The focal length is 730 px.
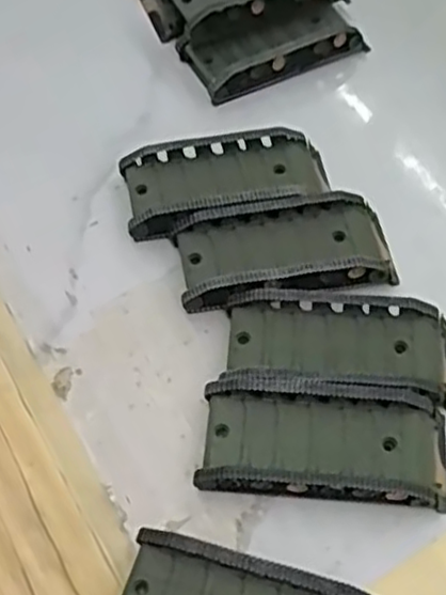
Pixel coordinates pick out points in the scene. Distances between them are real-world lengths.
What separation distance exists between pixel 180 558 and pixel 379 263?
0.513 ft

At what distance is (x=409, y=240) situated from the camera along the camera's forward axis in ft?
1.158

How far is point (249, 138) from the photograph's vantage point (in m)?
0.367

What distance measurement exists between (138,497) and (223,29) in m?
0.254

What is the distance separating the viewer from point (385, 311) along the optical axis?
0.312m

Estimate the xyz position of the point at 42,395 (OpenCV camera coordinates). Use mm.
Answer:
(-75, 41, 304)

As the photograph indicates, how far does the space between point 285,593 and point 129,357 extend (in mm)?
122

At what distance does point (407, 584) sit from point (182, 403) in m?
0.115

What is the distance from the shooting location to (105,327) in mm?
326

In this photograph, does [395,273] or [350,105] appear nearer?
[395,273]

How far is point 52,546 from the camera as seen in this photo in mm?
263

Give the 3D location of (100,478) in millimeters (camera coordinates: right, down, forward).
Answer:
(-48, 71, 284)

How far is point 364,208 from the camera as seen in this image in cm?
35.1

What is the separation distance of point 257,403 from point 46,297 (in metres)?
0.110

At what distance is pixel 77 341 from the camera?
12.68 inches

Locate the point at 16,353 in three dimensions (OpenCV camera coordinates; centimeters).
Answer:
(-8.8, 2.4, 31.5)

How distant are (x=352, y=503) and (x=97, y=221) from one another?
180 mm

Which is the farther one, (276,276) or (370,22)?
(370,22)

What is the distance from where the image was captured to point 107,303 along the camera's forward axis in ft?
1.096

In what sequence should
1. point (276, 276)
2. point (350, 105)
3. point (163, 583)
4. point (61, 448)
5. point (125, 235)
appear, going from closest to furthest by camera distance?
point (163, 583) → point (61, 448) → point (276, 276) → point (125, 235) → point (350, 105)

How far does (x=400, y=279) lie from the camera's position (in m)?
0.339

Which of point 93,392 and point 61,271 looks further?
point 61,271

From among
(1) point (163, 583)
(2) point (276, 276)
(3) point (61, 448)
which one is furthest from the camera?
(2) point (276, 276)
